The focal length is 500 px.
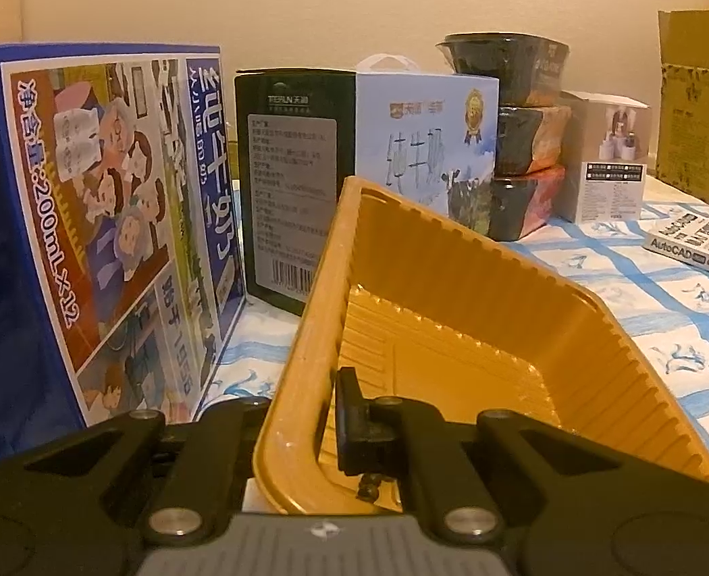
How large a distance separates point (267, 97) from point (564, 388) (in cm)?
30.4

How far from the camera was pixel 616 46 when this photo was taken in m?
1.118

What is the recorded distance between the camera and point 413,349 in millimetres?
301

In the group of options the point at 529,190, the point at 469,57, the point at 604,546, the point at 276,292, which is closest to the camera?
the point at 604,546

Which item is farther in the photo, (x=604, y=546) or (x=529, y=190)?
(x=529, y=190)

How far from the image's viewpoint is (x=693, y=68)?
809 mm

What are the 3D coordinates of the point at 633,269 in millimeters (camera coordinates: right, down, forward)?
(325, -17, 520)

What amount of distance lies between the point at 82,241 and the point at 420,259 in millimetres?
217

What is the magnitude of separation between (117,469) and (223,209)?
319 mm

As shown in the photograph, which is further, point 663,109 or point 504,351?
point 663,109

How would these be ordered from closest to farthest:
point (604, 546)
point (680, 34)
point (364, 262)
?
point (604, 546), point (364, 262), point (680, 34)

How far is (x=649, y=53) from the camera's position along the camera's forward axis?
3.688 feet

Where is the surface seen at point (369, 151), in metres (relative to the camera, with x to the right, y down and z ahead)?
(0.011, -0.096, 0.345)

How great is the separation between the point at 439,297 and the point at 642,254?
0.383 meters

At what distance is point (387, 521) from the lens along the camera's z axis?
0.201 ft

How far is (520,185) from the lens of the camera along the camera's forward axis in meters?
0.575

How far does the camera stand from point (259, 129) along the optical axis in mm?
380

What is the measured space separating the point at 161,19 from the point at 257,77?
0.909 metres

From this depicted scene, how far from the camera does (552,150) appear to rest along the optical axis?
624mm

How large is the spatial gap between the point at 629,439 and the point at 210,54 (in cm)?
37.0

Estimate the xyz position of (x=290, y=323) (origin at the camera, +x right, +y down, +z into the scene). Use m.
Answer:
(-0.052, 0.029, 0.413)

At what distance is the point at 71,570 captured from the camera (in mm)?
46

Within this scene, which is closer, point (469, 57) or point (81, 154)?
point (81, 154)
